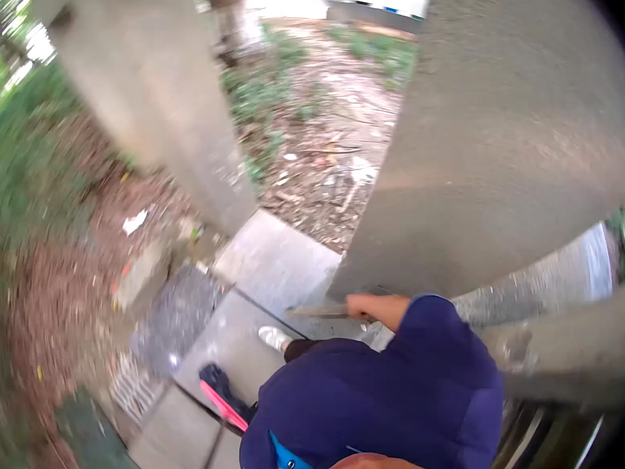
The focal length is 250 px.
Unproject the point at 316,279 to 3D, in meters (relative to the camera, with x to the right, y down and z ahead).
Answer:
(0.024, 0.265, 1.445)

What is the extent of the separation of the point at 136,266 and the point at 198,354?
0.63 metres

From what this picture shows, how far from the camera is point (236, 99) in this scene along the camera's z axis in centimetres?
190.4

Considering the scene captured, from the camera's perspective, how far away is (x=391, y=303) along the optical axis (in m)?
0.59

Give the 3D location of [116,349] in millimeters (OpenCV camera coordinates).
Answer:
(-1301, 794, 1155)

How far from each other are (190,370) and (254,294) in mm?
617

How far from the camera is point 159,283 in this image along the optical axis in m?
1.36

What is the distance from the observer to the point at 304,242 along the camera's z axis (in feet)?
5.01

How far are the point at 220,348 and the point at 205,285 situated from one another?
410 millimetres

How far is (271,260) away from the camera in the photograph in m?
1.48

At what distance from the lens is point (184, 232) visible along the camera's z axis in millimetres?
1542

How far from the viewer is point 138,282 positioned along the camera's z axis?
1184 mm

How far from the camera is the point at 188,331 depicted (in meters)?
1.29

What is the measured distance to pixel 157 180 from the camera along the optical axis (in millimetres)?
1624

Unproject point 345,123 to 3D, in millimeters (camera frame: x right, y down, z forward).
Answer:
(350, -1098, 2293)

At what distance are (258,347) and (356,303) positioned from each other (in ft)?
2.73

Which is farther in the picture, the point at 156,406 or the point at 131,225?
the point at 131,225

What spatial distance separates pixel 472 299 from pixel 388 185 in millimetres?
1646

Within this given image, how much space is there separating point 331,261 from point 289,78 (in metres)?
2.02
